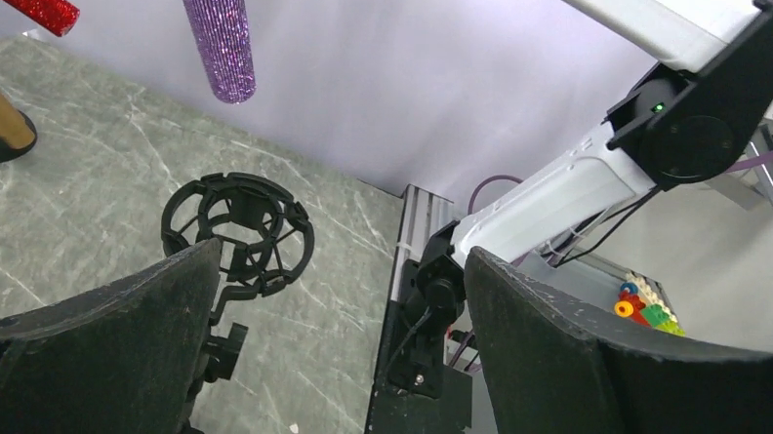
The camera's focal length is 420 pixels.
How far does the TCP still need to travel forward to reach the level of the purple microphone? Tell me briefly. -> Around 0.192 meters forward.
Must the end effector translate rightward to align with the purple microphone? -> No
